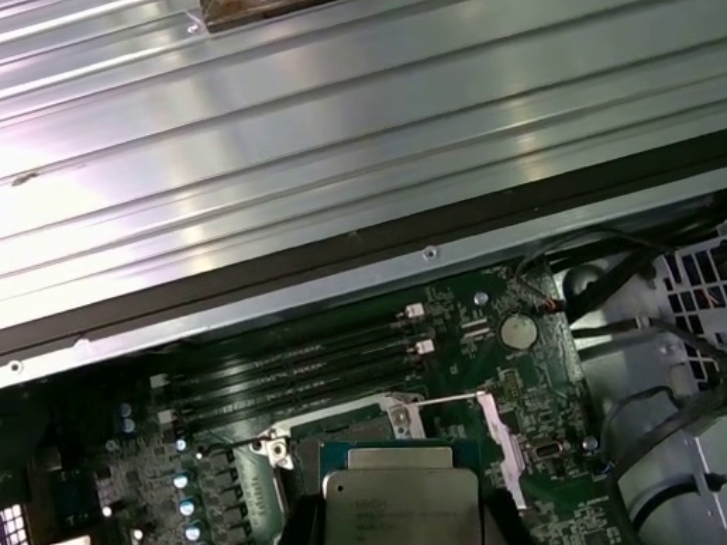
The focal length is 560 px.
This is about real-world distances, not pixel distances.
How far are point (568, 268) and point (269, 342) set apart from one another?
0.609ft

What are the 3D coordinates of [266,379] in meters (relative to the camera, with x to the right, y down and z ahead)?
(-0.055, 0.061, 0.319)

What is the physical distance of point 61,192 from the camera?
0.371m

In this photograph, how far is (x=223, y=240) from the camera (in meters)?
0.365

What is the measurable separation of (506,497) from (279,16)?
0.343m

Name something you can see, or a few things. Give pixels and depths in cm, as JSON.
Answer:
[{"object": "cpu", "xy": [399, 534], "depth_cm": 14.8}]

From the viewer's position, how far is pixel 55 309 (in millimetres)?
363

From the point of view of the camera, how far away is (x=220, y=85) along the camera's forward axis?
1.236 feet

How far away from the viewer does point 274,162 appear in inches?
14.57

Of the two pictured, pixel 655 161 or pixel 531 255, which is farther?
pixel 531 255

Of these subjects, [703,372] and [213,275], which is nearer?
[213,275]

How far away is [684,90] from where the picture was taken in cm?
36.5

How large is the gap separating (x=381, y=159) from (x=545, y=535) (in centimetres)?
24.6

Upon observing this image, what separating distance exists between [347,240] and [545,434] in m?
0.200

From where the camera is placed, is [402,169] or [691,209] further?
[402,169]

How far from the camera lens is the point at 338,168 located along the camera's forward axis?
0.369 metres

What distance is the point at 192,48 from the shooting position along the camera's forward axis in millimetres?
380

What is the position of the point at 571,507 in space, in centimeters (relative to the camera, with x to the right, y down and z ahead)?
(11.6, 13.1, 30.7)
